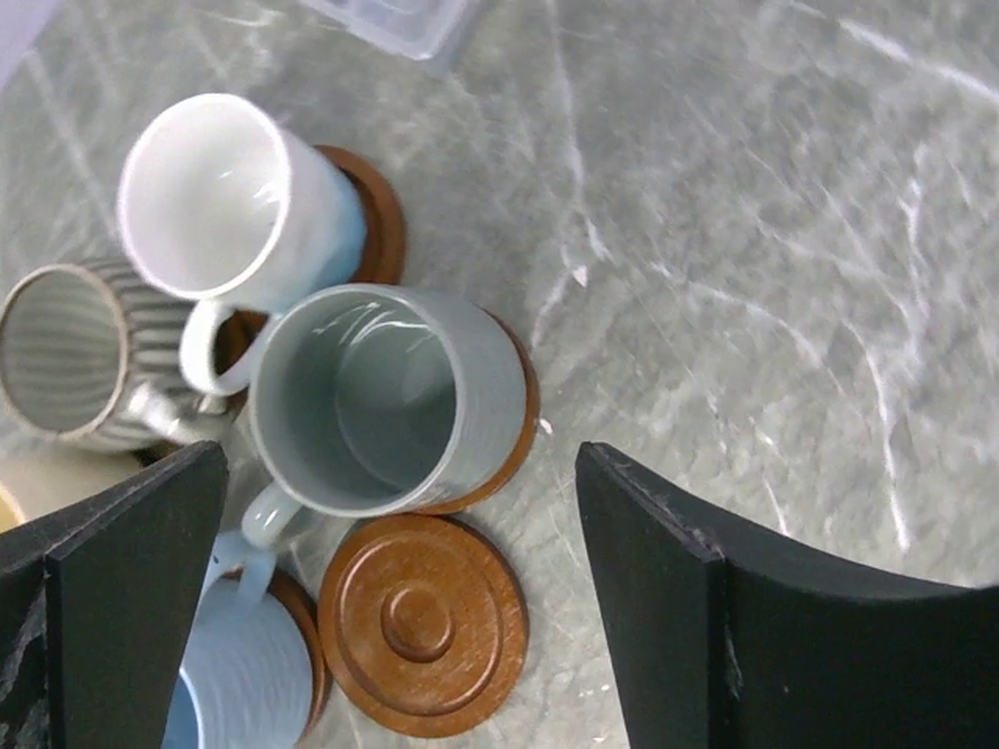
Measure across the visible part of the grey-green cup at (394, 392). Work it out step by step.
True span ≈ 12.0 cm
Edges: (252, 429), (520, 361)
Apparent span = √((520 - 252)² + (429 - 361)²) = 276 px
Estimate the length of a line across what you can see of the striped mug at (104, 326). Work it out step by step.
True span ≈ 9.3 cm
Edges: (96, 260), (119, 451)
Apparent span = √((119 - 96)² + (451 - 260)²) = 192 px
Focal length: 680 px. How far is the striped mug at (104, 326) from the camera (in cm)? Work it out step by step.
Depth = focal length × true span / apparent span = 680 × 9.3 / 192 = 32.9 cm
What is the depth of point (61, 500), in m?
0.327
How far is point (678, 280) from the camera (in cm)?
31.3
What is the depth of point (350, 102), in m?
0.375
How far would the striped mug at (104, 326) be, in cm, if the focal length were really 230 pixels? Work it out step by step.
Depth = focal length × true span / apparent span = 230 × 9.3 / 192 = 11.1 cm
